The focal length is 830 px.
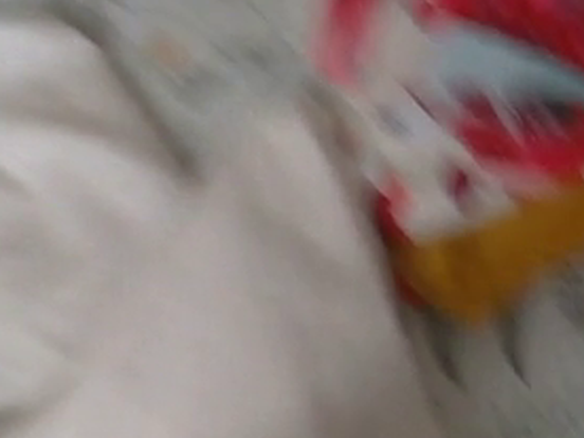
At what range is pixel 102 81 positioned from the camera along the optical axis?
0.335 metres

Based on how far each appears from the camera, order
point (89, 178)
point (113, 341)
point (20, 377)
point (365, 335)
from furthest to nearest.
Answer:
point (89, 178) > point (20, 377) > point (113, 341) > point (365, 335)

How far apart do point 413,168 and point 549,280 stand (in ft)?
0.192

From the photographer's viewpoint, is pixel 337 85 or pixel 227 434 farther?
pixel 337 85

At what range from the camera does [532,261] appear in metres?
0.242

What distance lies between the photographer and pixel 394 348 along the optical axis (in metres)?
0.218

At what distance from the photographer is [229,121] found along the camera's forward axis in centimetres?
30.9

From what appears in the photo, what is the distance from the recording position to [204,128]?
0.311 m

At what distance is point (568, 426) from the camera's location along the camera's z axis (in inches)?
9.22

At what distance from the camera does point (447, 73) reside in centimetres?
22.6

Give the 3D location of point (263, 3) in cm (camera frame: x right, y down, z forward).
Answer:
(-1.2, -8.2, 32.6)

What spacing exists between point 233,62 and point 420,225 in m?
0.123

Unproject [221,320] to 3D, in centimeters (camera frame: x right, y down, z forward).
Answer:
(-2.0, 2.8, 22.7)

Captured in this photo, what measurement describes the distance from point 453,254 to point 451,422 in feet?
0.165

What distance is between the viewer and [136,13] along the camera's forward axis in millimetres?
344

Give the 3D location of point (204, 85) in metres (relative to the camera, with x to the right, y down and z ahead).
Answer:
(-0.034, -0.050, 0.319)

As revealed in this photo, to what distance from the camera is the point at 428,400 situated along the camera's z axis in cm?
24.8

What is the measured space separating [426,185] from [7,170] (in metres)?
0.185

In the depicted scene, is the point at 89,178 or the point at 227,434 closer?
the point at 227,434

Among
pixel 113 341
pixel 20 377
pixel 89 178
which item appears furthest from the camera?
pixel 89 178

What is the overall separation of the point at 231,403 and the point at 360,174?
0.073 metres

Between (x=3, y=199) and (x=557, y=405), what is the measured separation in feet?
0.724
